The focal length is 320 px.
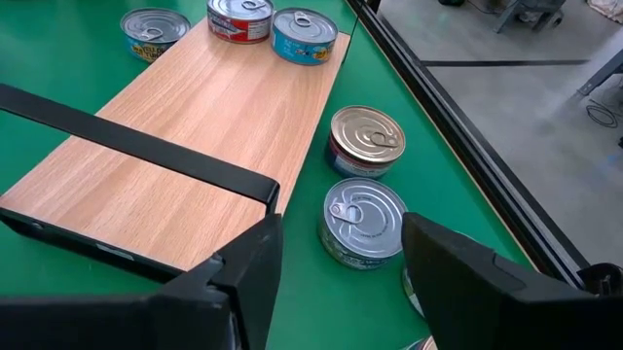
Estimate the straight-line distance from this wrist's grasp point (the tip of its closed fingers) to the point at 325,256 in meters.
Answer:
0.199

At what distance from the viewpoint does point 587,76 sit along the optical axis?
2792 millimetres

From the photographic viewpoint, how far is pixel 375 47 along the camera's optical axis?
0.569 metres

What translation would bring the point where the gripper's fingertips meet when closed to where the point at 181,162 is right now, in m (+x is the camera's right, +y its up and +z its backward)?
(-0.059, 0.024, -0.011)

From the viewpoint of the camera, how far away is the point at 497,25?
3037 mm

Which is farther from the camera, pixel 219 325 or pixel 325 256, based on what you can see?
pixel 325 256

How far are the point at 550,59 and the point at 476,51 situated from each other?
2.599ft

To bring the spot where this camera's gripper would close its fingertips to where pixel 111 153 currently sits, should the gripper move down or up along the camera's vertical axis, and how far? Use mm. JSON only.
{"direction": "up", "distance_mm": 38}

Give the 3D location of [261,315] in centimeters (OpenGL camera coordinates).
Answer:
(-1.2, -3.5, -7.9)

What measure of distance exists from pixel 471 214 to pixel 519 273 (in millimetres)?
339

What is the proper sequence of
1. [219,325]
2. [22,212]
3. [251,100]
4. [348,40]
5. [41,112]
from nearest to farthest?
1. [219,325]
2. [41,112]
3. [22,212]
4. [251,100]
5. [348,40]

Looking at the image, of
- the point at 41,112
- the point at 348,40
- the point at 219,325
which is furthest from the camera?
the point at 348,40

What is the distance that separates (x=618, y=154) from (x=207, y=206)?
286.0 centimetres

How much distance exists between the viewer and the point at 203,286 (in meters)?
0.060

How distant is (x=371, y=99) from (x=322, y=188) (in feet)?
0.619

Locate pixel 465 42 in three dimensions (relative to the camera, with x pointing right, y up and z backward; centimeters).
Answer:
(137.6, 117.5, -276.5)

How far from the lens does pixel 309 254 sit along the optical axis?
11.75 inches

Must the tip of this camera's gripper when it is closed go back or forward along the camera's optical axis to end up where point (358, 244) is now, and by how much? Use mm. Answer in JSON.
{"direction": "forward", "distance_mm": 174}

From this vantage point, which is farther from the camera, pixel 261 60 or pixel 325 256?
pixel 261 60

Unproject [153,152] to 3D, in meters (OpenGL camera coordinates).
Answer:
(-0.059, 0.009, -0.121)

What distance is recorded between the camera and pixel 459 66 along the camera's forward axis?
246.8 cm

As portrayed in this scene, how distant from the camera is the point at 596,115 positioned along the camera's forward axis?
7.847 feet

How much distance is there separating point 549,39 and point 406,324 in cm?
401.3

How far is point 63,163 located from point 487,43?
336.3 centimetres

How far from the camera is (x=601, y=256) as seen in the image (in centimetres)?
153.4

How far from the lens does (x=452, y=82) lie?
2.299 metres

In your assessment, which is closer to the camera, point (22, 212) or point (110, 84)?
point (22, 212)
